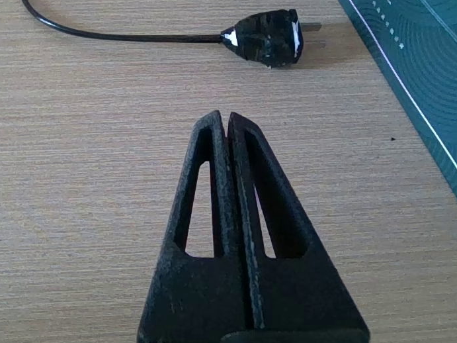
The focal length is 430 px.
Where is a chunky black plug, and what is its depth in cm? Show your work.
Location: (265, 38)
Edge pixels: (227, 46), (301, 34)
Span in pixels = sqrt((301 - 227)^2 + (46 - 34)^2) = 75 px
Real span ≈ 4.6 cm
Depth = focal length * real span / span in pixels = 430 * 4.6 / 75 = 26.4 cm
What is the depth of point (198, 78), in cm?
26.2
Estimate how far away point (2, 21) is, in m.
0.271
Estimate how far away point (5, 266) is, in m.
0.210
